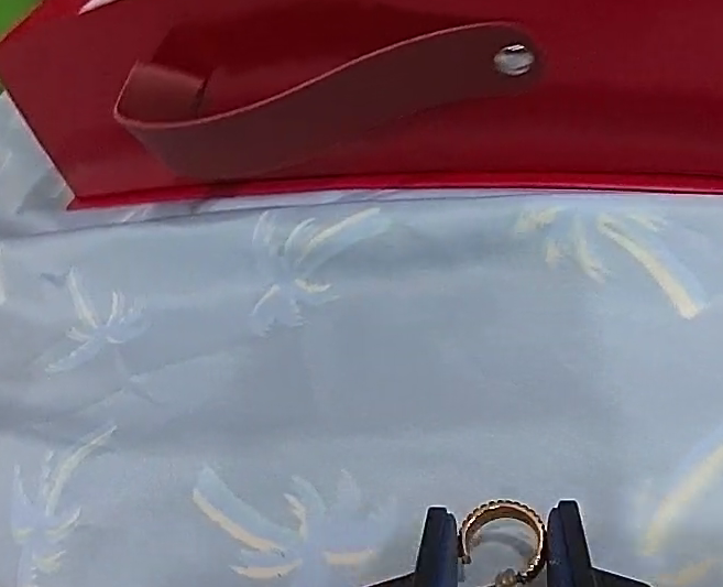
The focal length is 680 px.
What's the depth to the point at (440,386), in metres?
Estimated at 0.165m.
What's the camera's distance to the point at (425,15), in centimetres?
About 18.5cm.
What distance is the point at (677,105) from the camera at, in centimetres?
The depth is 17.7cm.
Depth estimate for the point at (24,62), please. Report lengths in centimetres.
25.2cm, roughly.
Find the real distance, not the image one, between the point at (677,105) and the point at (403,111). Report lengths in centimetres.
approx 8.2cm
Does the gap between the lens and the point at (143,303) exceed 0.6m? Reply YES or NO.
NO
